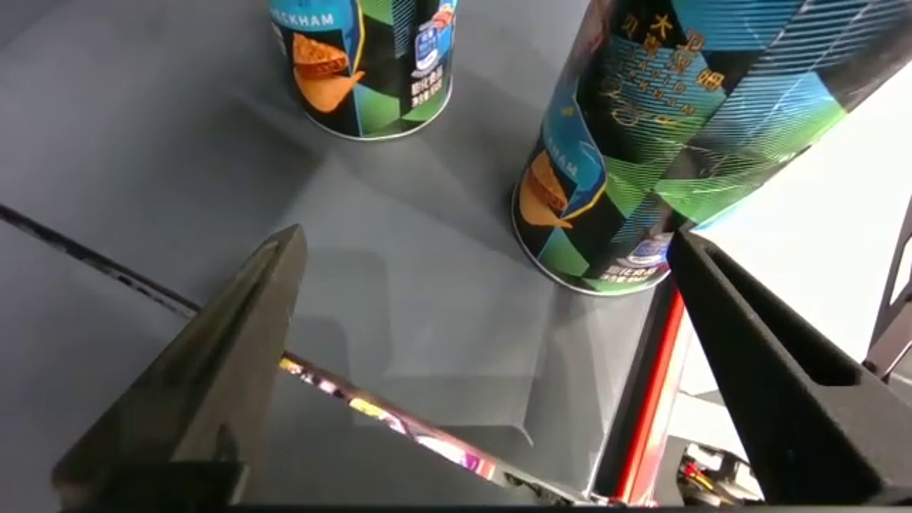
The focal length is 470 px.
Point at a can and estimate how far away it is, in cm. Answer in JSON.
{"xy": [365, 47], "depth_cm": 15.5}
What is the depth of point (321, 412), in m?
0.15
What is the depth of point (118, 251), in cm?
16.8
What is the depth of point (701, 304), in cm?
11.2
